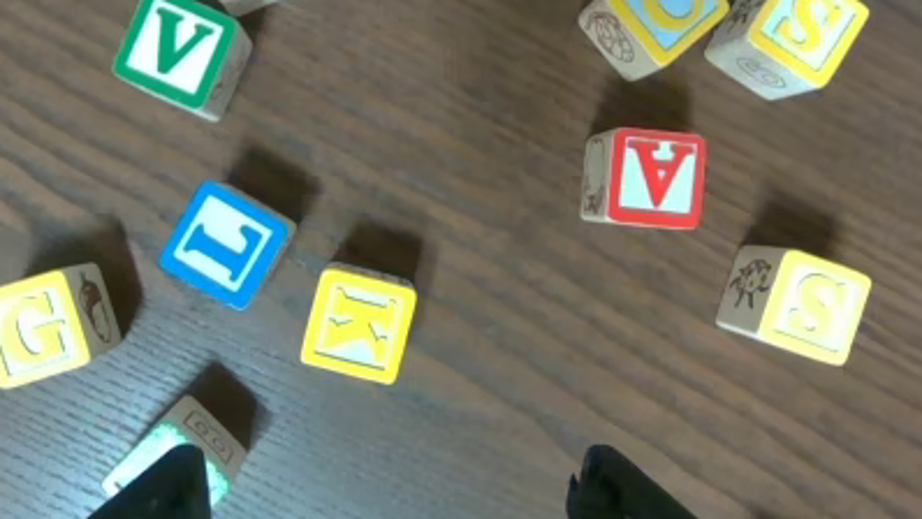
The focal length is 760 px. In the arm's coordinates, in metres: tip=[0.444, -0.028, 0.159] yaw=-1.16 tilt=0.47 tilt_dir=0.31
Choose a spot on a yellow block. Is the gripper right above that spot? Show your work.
Yellow block: at (362, 313)
Where the gripper would land: (359, 338)
Error right in the picture: about 0.001 m
Error up in the picture: about 0.007 m
Picture right, in the arm's axes = (cos(yaw), sin(yaw)) = (cos(-1.16), sin(-1.16)) = (0.399, -0.917)
Picture up, in the arm's axes = (-sin(yaw), cos(yaw)) = (0.917, 0.399)
Move = error right * picture right + error up * picture up = 0.001 * (0.399, -0.917) + 0.007 * (0.917, 0.399) = (0.007, 0.002) m
Goal = tip + move = (0.444, -0.028) + (0.007, 0.002) = (0.451, -0.026) m
Distance to move = sqrt(0.007^2 + 0.002^2) = 0.007 m
Lined up (within 0.02 m)? 0.007 < 0.02, so yes
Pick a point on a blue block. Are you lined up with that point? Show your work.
Blue block: at (228, 242)
Where the gripper would land: (359, 338)
Error right in the picture: about -0.040 m
Error up in the picture: about 0.028 m
Picture right, in the arm's axes = (cos(yaw), sin(yaw)) = (cos(-1.16), sin(-1.16)) = (0.399, -0.917)
Picture up, in the arm's axes = (-sin(yaw), cos(yaw)) = (0.917, 0.399)
Move = error right * picture right + error up * picture up = -0.040 * (0.399, -0.917) + 0.028 * (0.917, 0.399) = (0.010, 0.048) m
Goal = tip + move = (0.444, -0.028) + (0.010, 0.048) = (0.454, 0.020) m
Distance to move = sqrt(0.010^2 + 0.048^2) = 0.049 m
Lined up (within 0.02 m)? 0.049 >= 0.02, so no
